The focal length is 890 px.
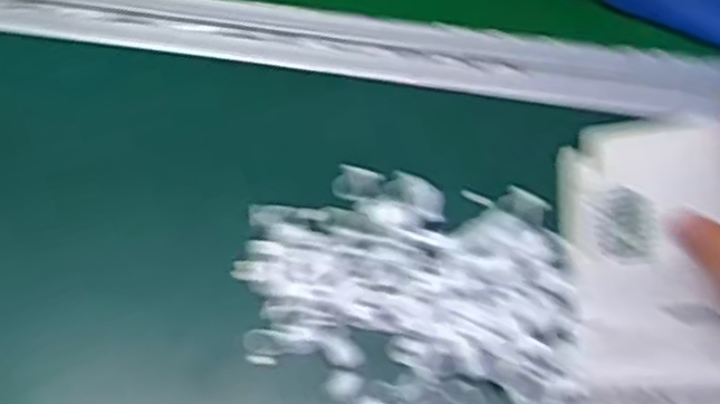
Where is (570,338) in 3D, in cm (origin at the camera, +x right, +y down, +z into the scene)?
(10.6, 6.9, 46.7)

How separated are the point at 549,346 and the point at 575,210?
0.260 ft

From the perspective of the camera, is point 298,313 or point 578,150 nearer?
point 298,313

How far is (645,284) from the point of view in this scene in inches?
18.19

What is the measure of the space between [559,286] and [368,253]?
0.326ft

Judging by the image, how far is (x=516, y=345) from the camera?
45.0 cm

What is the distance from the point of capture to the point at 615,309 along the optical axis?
46.5 cm

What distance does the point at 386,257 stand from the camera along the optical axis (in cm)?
46.1

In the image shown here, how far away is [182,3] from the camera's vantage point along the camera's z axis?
0.512 m

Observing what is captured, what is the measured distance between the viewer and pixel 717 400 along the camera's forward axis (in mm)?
420

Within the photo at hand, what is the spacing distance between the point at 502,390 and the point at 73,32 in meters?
0.305

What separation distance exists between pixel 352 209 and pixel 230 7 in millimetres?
145

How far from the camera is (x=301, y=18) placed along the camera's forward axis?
0.520 m

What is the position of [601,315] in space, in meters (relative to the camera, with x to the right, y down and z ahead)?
(0.122, 0.057, 0.467)

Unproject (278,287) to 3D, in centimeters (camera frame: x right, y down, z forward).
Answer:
(-4.1, 4.2, 44.3)

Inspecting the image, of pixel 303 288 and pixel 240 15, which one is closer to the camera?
pixel 303 288

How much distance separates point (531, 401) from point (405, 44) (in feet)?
0.703

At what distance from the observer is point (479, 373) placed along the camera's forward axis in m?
0.446

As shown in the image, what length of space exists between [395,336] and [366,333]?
0.048 ft

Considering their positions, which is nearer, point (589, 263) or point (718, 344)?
point (718, 344)

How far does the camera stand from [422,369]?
0.443m
